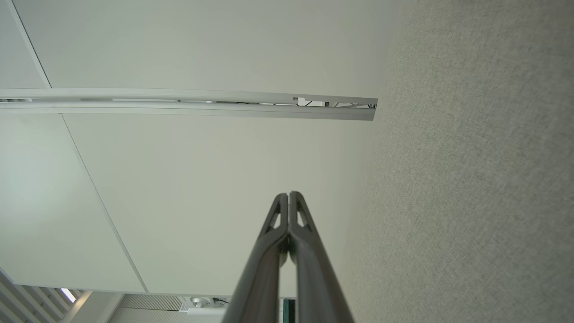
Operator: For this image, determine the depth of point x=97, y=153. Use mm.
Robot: 770mm
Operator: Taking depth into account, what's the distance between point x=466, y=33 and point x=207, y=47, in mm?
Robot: 628mm
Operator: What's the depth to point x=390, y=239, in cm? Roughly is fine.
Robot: 28cm
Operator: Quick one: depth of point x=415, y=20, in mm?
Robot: 255mm
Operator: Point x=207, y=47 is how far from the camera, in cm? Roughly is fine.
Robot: 62cm
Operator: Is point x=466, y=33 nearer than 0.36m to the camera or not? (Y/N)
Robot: Y
